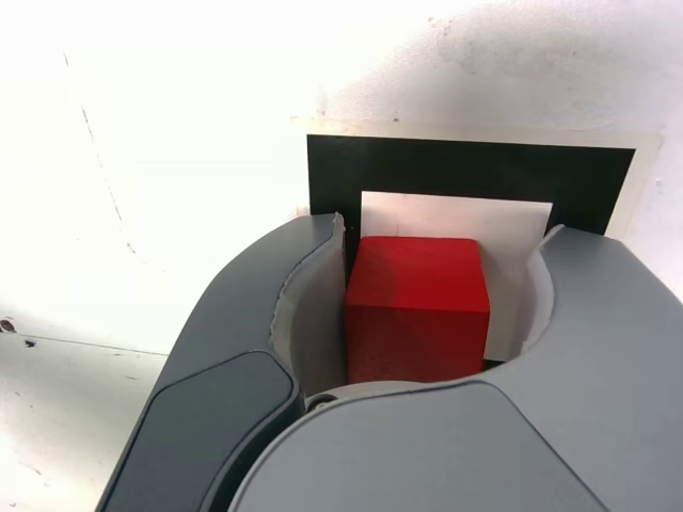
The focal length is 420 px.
In camera coordinates, the point at (35, 463) has a depth of 11 inches.
In camera coordinates, the point at (539, 171) has a depth of 5 inches.
In camera coordinates, the point at (118, 342) has a depth of 8 inches.
